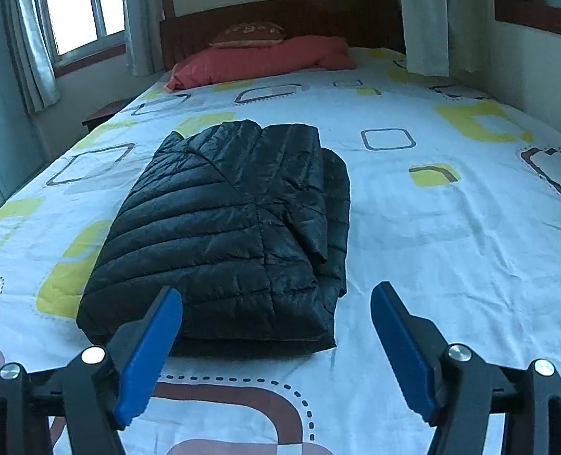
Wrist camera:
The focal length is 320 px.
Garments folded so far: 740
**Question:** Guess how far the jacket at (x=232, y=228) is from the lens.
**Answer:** 11.3 in

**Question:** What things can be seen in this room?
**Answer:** Bed, patterned sheet, dark quilted garment, pillows, curtains, window, gripper fingers

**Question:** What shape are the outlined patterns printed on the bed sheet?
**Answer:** They are mostly rectangles with rounded corners.

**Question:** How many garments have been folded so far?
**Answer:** So far, 740 garments have been folded.

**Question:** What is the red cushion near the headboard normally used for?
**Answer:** Resting the head on

